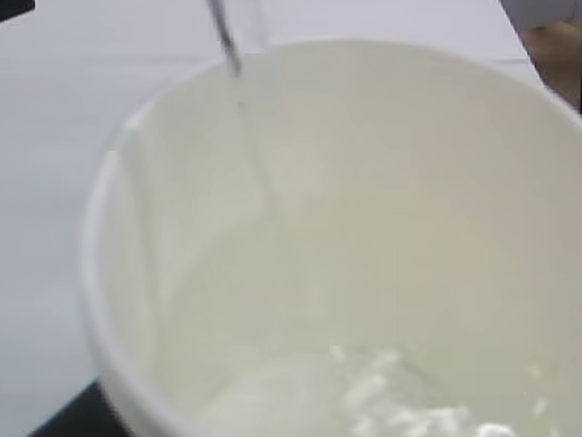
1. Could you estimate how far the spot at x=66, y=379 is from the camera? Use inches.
Approx. 9.7 inches.
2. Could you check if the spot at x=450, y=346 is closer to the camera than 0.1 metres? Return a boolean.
False
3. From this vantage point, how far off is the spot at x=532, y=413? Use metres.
Approx. 0.105 metres.
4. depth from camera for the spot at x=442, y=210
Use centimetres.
Approx. 11.9 centimetres.
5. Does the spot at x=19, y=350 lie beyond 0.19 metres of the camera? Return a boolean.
True
